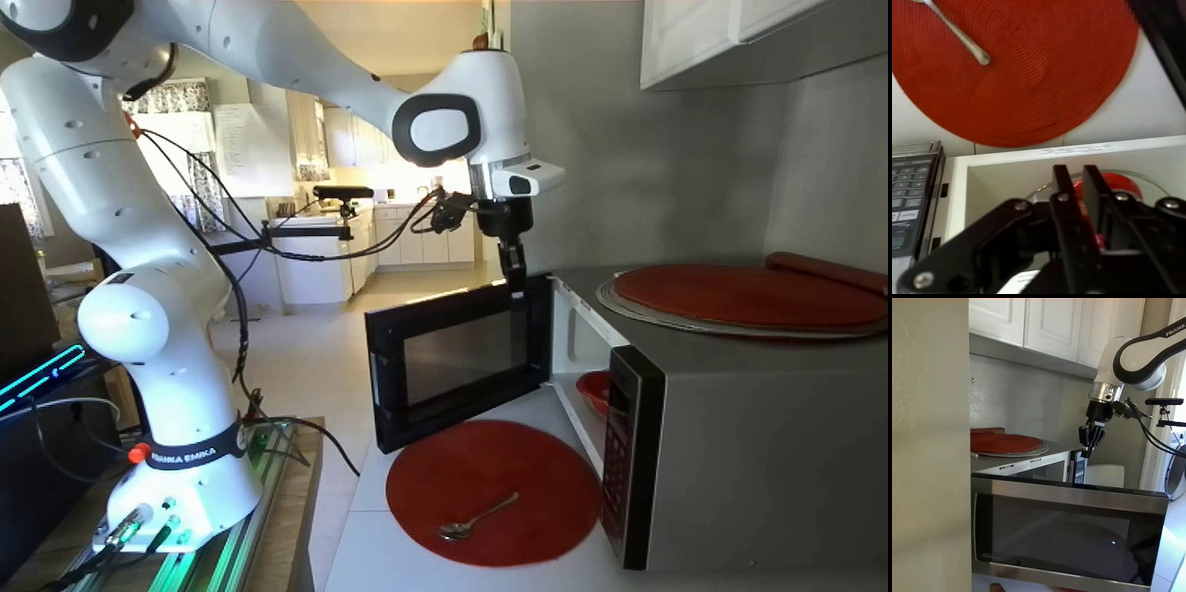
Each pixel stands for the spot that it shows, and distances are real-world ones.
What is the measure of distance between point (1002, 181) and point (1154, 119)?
11.62 inches

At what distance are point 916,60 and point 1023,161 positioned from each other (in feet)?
0.71

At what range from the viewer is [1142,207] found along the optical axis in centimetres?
12.5

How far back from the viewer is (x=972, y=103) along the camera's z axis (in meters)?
0.47

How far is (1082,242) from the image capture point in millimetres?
93

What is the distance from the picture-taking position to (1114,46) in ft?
1.54

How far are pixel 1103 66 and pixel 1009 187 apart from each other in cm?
24.5

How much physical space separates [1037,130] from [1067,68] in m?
0.11

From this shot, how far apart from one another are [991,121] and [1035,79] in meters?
0.10

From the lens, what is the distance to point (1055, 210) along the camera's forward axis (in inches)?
4.65

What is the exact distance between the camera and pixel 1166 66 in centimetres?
49.8

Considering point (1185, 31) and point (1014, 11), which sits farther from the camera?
point (1185, 31)

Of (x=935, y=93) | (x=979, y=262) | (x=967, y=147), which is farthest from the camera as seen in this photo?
(x=967, y=147)

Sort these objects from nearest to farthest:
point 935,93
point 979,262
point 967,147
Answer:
point 979,262
point 935,93
point 967,147

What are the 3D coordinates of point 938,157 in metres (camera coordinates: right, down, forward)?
(-0.144, 0.015, 0.421)

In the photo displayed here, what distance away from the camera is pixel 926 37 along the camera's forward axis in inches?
16.18

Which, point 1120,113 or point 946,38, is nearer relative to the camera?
point 946,38

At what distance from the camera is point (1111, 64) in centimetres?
48.4

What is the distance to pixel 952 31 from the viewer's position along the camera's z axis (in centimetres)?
41.3

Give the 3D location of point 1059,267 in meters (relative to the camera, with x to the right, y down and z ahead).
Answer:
(0.006, 0.036, 0.089)

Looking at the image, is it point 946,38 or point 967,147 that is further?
point 967,147

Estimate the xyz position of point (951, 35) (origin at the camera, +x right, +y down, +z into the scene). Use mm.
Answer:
(-123, -157, 417)

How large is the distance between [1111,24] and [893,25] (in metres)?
0.31
